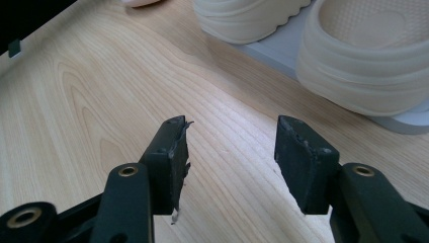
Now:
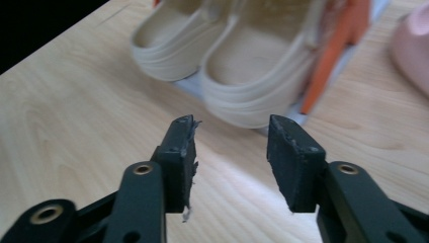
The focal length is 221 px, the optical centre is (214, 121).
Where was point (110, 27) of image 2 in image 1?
out of view
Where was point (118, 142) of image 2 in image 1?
[171, 117]
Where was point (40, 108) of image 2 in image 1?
[78, 70]
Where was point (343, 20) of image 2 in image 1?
out of view
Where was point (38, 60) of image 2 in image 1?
[74, 15]
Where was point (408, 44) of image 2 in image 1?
out of view
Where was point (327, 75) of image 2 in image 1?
out of view
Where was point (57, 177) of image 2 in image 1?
[98, 153]
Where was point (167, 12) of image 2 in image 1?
out of view
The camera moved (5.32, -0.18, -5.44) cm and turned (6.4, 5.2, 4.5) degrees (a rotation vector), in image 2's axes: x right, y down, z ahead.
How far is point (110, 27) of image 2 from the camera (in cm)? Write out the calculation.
In image 1: out of view, so can't triangulate
Depth ≈ 42.6 cm
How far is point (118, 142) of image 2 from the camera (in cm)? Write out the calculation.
In image 1: (171, 117)
Lens distortion: small
Corrected for the turn = (171, 117) rotated by (-6.4, -5.2, -4.5) degrees = (150, 146)
Shift in x = 150 − 118 = 32 px
Pixels from centre = 150 − 214 = -64 px
Depth = (focal length × move right − pixels from centre × move ahead) ÷ shift = (221 × 5.32 − (-64) × (-5.44)) ÷ 32 = (1175.72 − 348.16) ÷ 32 = 827.56 ÷ 32 = 25.9 cm
